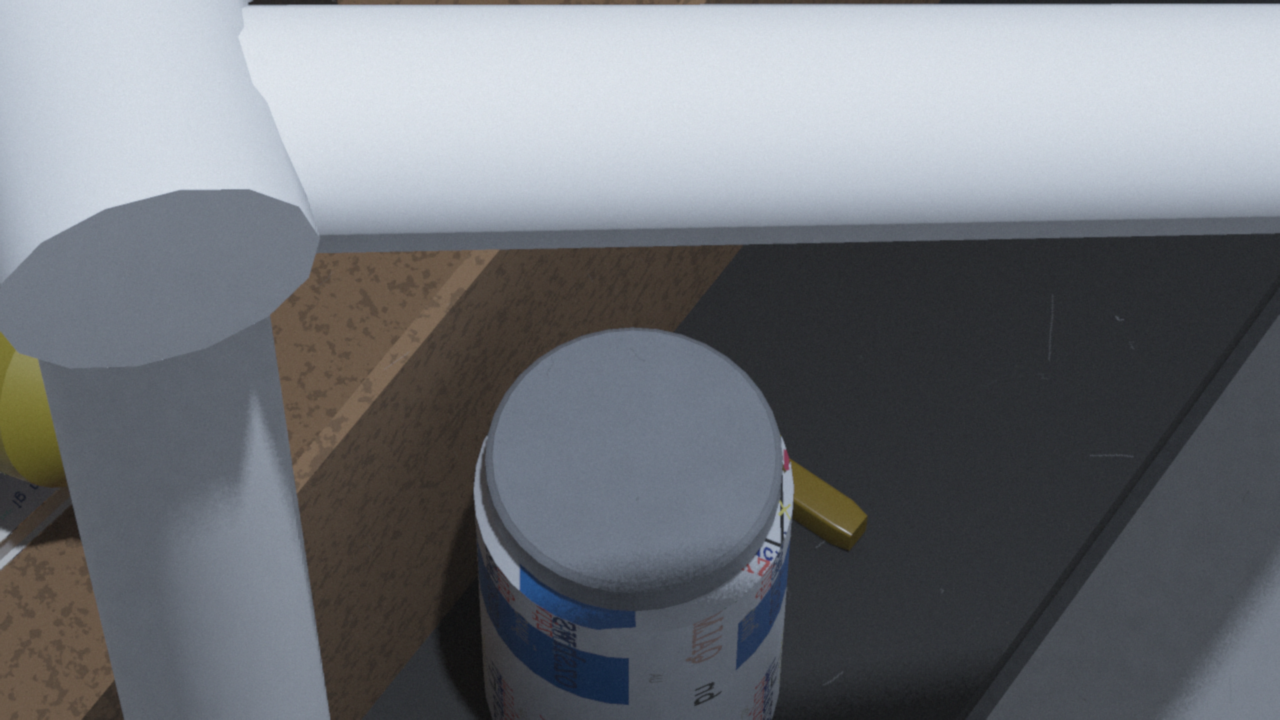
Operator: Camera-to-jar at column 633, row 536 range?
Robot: The photo places the jar at column 633, row 536 at a depth of 129 cm.
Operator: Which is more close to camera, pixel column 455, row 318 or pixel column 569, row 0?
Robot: Between pixel column 455, row 318 and pixel column 569, row 0, the one more in the foreground is pixel column 455, row 318.
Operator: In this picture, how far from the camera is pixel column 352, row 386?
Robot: Seen from the camera, pixel column 352, row 386 lies at a depth of 147 cm.
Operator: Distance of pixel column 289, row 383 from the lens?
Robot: From the lens, pixel column 289, row 383 is about 147 cm away.
